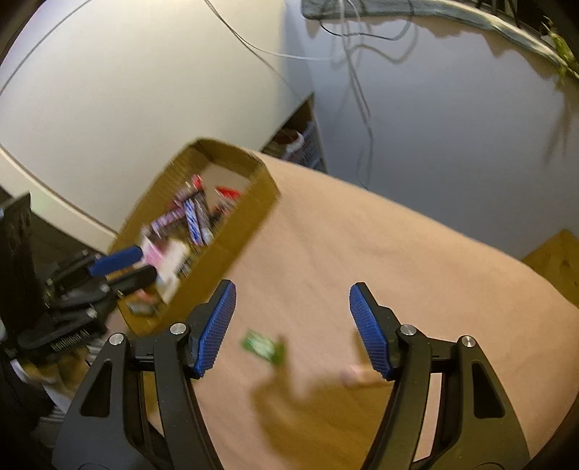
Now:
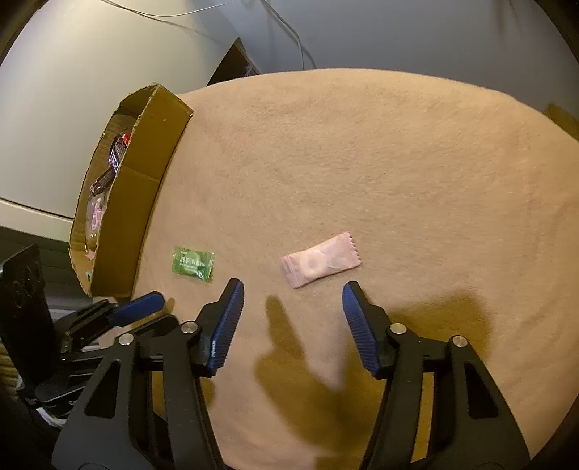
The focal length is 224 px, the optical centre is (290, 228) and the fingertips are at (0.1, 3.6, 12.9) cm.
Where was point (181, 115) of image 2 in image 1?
[270, 197]
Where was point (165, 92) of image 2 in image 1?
[267, 175]
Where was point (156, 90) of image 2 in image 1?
[261, 171]
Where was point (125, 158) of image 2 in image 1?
[219, 235]
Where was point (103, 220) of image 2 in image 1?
[180, 282]
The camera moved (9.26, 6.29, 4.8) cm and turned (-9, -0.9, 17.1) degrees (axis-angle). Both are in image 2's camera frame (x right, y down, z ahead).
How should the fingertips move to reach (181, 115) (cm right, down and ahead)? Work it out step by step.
In image 1: (270, 197)
Lens distortion: too large to triangulate
Depth ≈ 21.3 cm
Right of the camera ≈ -12.6 cm
Down from the camera ≈ -13.1 cm
From the fingertips = (right, down, depth) - fingertips = (-12.6, -13.1, 21.3) - (0.1, 3.6, 12.9) = (-12.7, -16.7, 8.4) cm
If I closed now, would that point be between the fingertips? no
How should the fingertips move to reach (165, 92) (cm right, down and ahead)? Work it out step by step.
In image 1: (267, 175)
Lens distortion: too large to triangulate
Depth ≈ 18.2 cm
Right of the camera ≈ -13.6 cm
Down from the camera ≈ -14.8 cm
From the fingertips = (right, down, depth) - fingertips = (-13.6, -14.8, 18.2) - (0.1, 3.6, 12.9) = (-13.7, -18.4, 5.3) cm
If I closed now, would that point be between the fingertips? no
